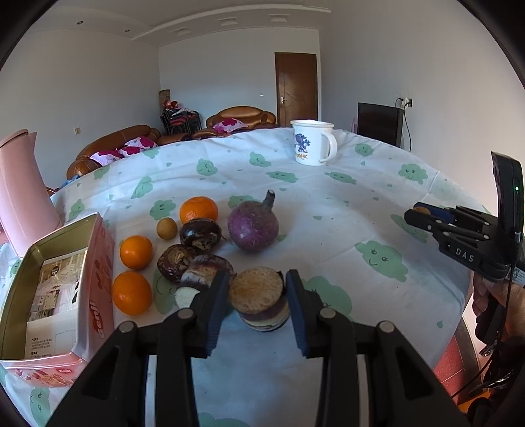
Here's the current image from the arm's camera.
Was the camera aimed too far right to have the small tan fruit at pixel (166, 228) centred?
Yes.
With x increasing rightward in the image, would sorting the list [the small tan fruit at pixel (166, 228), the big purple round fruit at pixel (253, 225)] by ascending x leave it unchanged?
Yes.
